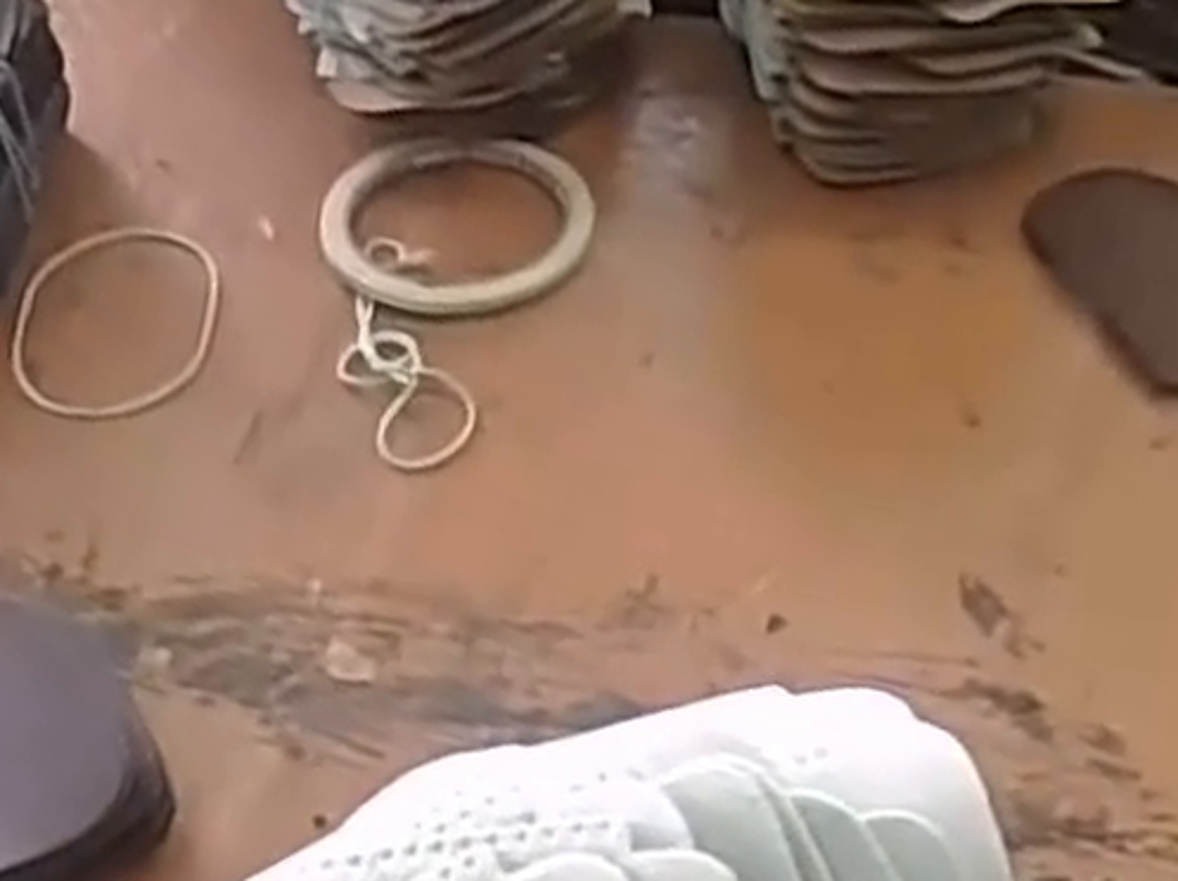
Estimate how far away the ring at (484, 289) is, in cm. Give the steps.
Edges: (317, 224), (595, 224)
Real span ≈ 9.6 cm
Span in pixels = 595 - 317 = 278 px
Focal length ≈ 1770 px
Depth = focal length × real span / span in pixels = 1770 × 9.6 / 278 = 61.1 cm
